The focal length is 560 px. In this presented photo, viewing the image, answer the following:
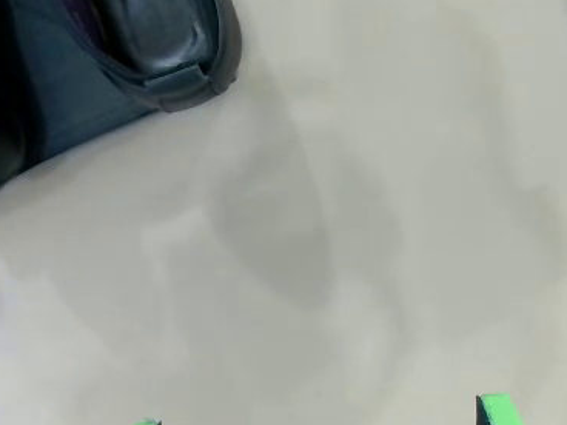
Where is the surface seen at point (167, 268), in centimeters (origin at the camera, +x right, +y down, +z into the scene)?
(-8.3, 3.9, 39.3)

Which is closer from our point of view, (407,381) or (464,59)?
(464,59)

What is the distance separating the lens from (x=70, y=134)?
32.0 centimetres

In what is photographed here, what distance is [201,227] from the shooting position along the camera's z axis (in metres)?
0.391

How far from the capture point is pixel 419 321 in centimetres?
40.3

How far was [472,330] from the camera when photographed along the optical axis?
40.5cm

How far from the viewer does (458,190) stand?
0.392m

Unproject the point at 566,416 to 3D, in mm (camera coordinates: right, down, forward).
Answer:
(244, 173, 417)

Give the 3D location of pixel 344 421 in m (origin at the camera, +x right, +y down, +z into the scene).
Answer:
(0.046, 0.161, 0.411)

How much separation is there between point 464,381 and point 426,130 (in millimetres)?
197

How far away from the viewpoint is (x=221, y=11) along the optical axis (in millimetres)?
230

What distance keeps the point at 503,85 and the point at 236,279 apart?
0.241 m

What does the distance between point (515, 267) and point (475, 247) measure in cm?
3.8

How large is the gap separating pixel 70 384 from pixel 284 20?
31.4 cm

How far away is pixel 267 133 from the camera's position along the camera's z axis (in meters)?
0.384

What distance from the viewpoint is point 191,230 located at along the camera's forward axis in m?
0.391

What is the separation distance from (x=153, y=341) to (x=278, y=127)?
0.590 feet

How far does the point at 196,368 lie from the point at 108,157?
0.548 feet

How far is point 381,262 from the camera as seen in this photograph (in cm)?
39.7
